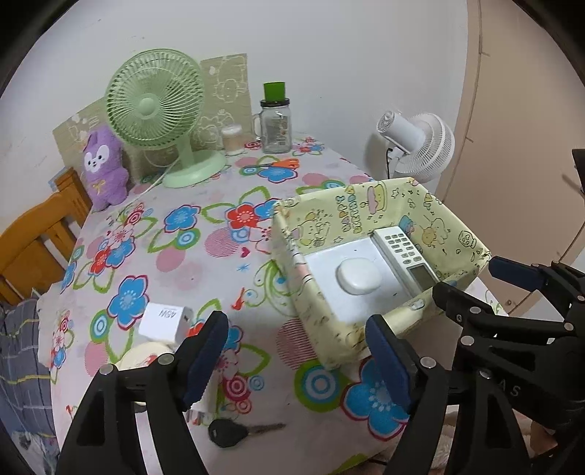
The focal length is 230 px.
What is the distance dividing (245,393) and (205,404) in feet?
0.14

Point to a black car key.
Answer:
(233, 433)

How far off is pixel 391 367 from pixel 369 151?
2.970ft

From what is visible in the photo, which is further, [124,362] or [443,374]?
[124,362]

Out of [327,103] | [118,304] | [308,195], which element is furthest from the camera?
[327,103]

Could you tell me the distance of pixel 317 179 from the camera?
0.44 meters

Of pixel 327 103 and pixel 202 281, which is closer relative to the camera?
pixel 202 281

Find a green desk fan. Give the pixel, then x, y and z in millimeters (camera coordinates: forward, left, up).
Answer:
(157, 110), at (277, 242, 255)

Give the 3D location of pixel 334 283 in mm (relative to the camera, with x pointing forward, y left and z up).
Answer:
(263, -47, -33)

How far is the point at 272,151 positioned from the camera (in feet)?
1.72

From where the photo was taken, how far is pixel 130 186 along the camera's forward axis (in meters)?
0.49

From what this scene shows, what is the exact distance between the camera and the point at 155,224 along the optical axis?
14.38 inches

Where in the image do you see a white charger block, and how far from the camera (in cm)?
[162,319], 21.4 cm

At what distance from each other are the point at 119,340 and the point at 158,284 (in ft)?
0.34

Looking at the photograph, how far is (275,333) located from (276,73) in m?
0.65

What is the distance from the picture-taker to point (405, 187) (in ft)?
0.87

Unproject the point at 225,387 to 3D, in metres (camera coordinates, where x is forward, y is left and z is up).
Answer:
(0.192, 0.070, -0.134)

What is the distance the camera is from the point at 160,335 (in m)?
0.20

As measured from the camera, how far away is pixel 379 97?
2.080ft

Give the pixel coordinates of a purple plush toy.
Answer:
(104,166)

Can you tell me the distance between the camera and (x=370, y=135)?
75.2 cm

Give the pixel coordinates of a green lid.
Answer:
[275, 92]

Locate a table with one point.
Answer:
(226, 263)
